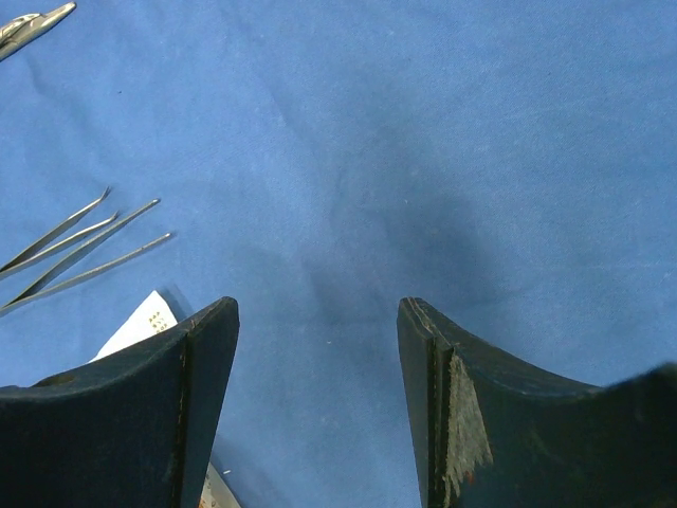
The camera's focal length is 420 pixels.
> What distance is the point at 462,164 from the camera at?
It's about 18.2 cm away.
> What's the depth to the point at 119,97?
I'd say 22.1 cm.
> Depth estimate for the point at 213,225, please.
It's about 21.2 cm away.
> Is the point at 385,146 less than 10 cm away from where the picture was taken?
no
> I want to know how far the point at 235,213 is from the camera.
Roughly 20.9 cm.
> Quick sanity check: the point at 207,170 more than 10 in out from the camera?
no
